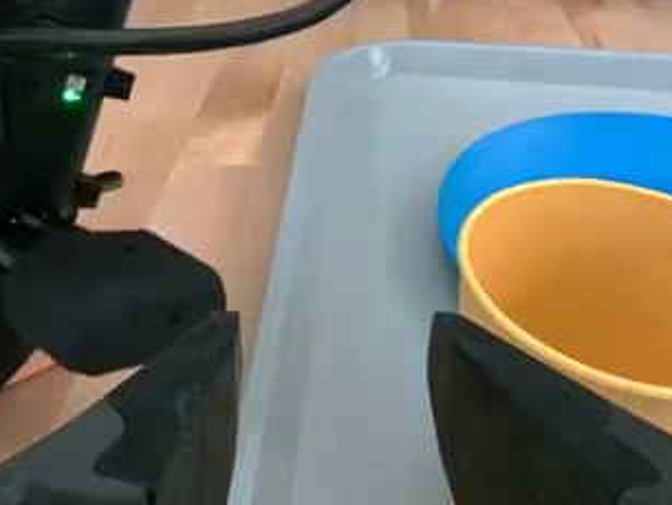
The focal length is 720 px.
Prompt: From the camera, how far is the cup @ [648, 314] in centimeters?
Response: 21.7 cm

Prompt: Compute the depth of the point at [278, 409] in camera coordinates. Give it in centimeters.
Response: 25.0 cm

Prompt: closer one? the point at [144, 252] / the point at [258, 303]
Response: the point at [144, 252]

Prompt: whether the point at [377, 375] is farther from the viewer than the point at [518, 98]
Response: no

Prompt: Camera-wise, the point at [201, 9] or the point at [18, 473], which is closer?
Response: the point at [18, 473]

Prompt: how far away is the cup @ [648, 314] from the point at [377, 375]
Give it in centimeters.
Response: 10.9 cm

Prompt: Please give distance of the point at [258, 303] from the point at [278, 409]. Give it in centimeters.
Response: 7.7 cm

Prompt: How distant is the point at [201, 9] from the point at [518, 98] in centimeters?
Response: 29.5 cm

